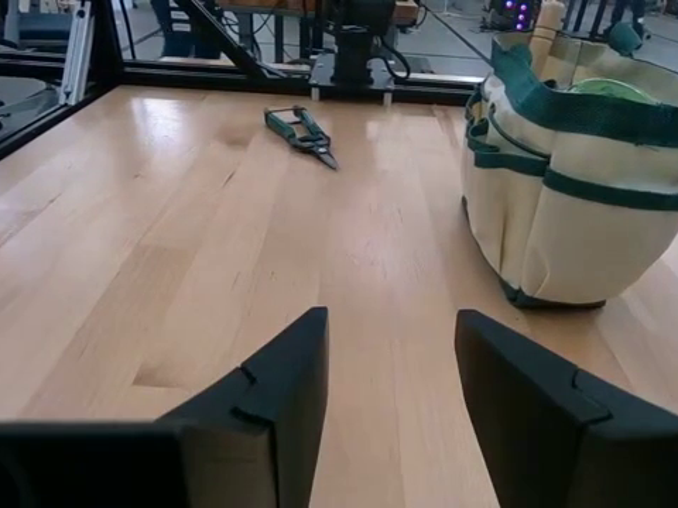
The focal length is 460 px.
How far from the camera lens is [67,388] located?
0.246 m

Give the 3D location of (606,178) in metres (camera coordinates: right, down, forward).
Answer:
(0.143, -0.040, 0.238)

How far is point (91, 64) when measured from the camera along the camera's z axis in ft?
2.182

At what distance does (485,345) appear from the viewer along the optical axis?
86 mm

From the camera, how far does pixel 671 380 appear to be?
265 millimetres

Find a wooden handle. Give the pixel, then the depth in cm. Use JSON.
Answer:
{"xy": [548, 23], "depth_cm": 31.8}

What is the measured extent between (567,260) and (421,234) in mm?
137

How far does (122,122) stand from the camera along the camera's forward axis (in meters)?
0.568

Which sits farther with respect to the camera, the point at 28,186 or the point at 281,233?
the point at 28,186

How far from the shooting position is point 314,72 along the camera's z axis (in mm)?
694

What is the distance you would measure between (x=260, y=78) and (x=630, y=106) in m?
0.569

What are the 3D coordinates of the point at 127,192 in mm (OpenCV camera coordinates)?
(-192, -56, 423)

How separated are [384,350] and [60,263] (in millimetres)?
241

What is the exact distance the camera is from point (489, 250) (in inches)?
12.79

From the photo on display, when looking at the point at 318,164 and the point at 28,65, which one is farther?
the point at 28,65

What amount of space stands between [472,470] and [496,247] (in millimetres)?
152

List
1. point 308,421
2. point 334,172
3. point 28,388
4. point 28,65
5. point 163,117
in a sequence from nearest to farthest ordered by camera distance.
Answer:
point 308,421
point 28,388
point 334,172
point 163,117
point 28,65

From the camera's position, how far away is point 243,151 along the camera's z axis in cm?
51.1
